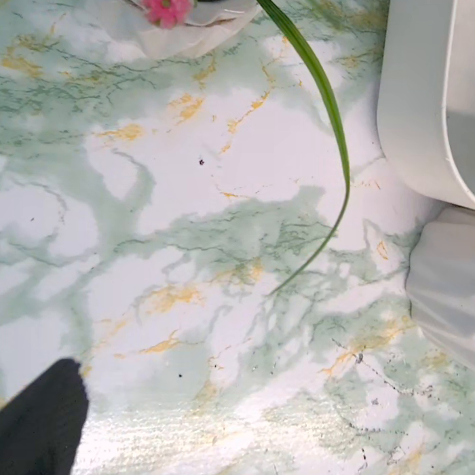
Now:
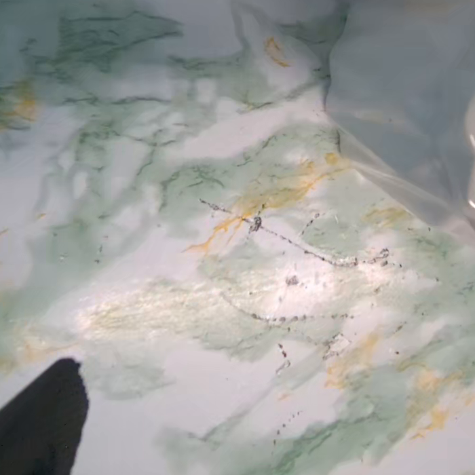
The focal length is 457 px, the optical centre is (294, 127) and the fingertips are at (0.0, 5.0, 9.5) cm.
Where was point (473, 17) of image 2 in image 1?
out of view
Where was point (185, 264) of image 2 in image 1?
[317, 381]
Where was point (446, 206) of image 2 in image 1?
out of view
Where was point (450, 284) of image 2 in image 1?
[467, 417]
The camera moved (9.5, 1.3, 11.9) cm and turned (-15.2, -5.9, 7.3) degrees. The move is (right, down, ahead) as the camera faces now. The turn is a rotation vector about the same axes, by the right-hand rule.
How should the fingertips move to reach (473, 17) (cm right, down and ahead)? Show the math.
In image 1: out of view, so can't triangulate
Depth ≈ 11.1 cm
Right of the camera ≈ 4.4 cm
Down from the camera ≈ -2.5 cm
Offset = (right, down, depth) - fingertips = (4.4, -2.5, 11.1) - (0.0, 5.0, 9.5) = (4.4, -7.5, 1.6) cm
Would the fingertips close on that exact spot? no
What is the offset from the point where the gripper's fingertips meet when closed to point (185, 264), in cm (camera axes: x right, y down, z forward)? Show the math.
In image 1: (317, 381)
Lens distortion: small
Corrected for the turn = (317, 381) rotated by (15.2, 5.9, -7.3) degrees = (382, 235)
Disparity in x = 382 - 185 = 197 px
Pixels from centre = 382 - 294 = 88 px
Depth = (focal length * move right - pixels from centre * move ahead) / disparity = (457 * 9.5 - 88 * 11.9) / 197 = (4341.5 - 1047.2) / 197 = 3294.3 / 197 = 16.7 cm
Right of the camera ≈ -4.0 cm
Down from the camera ≈ 4.7 cm
Offset = (right, down, depth) - fingertips = (-4.0, 4.7, 16.7) - (0.0, 5.0, 9.5) = (-4.0, -0.3, 7.2) cm
Would the fingertips close on that exact spot? no
